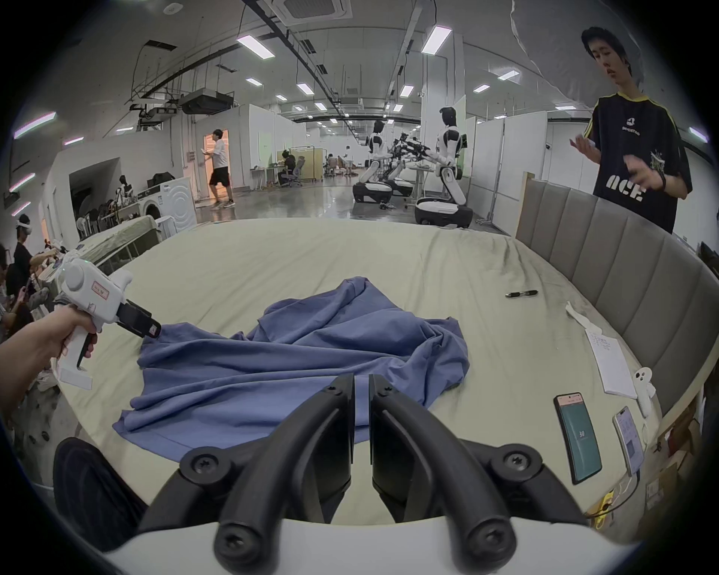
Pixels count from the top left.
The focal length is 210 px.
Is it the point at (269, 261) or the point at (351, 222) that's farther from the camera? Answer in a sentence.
Of the two, the point at (269, 261) and the point at (351, 222), the farther is the point at (351, 222).
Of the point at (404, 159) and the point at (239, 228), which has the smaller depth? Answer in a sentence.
In this photo, of the point at (404, 159) and the point at (239, 228), the one closer to the camera is the point at (239, 228).
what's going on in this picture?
a hand-held gripper is pinching a crumpled blue cloth on a bed in a big indoor workspace, with a person in a black shirt standing nearby and some robots in the background.
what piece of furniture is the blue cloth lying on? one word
bed
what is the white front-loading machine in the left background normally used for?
it's normally used for washing or drying clothes.
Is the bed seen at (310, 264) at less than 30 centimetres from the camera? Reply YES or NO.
NO.
